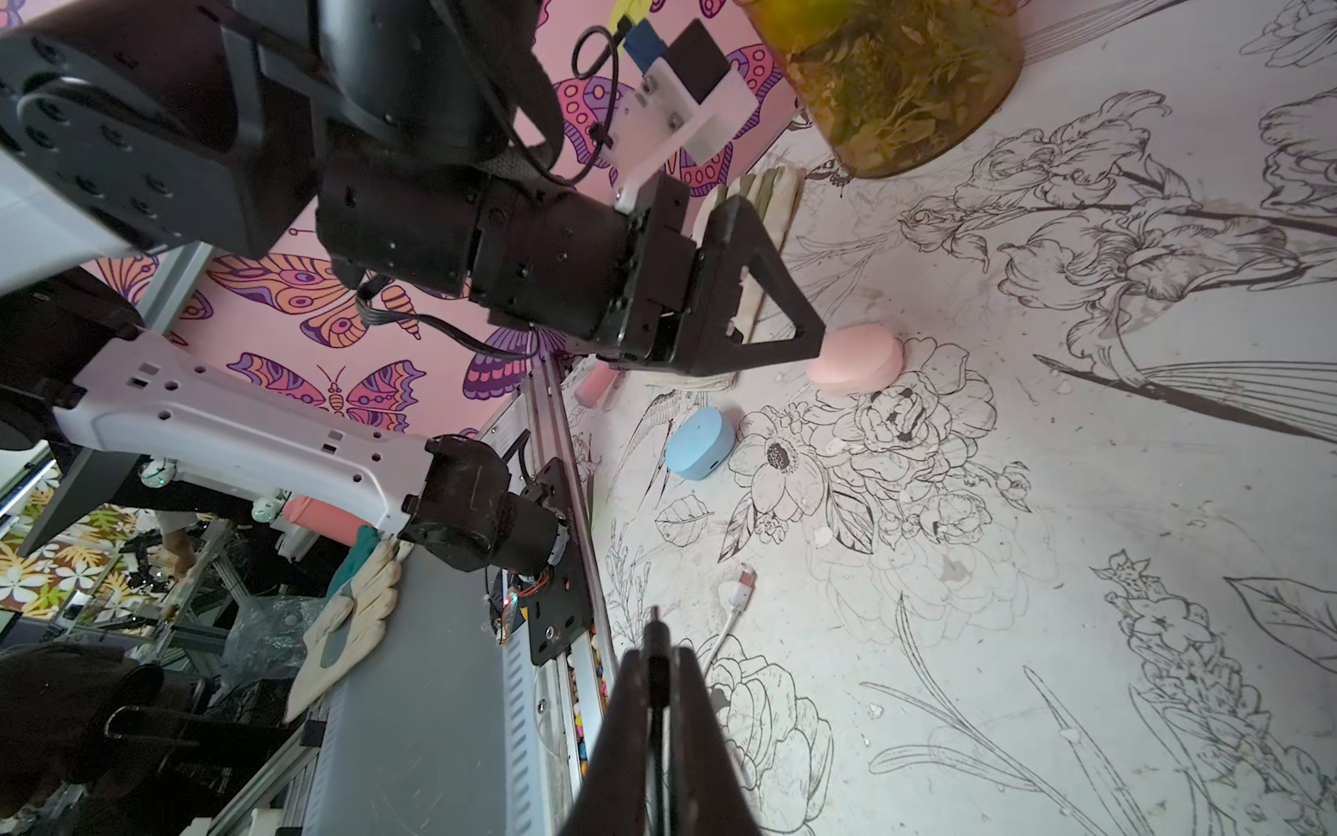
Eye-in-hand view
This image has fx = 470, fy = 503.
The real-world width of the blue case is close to 0.06 m.
